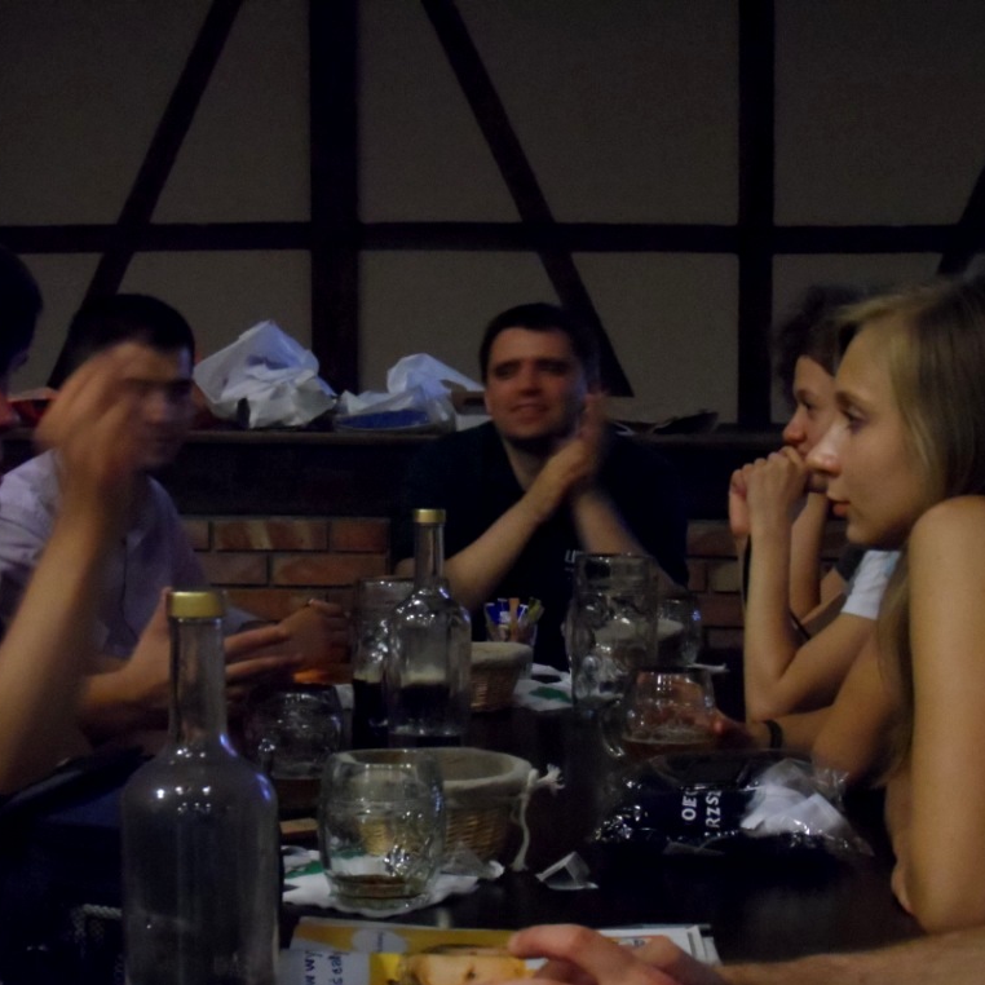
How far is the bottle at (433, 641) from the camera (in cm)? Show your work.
Opposite edges: (427, 508), (427, 747)
True size ≈ 26.0 cm
Size in pixels = 747 - 508 = 239 px
Focal length ≈ 2370 px
Distance = focal length * true size / size in pixels = 2370 * 26.0 / 239 = 257.8 cm
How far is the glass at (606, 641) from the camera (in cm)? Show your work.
Opposite edges: (606, 554), (599, 711)
True size ≈ 19.6 cm
Size in pixels = sqrt((606 - 599)^2 + (711 - 554)^2) = 157 px
Distance = focal length * true size / size in pixels = 2370 * 19.6 / 157 = 295.9 cm
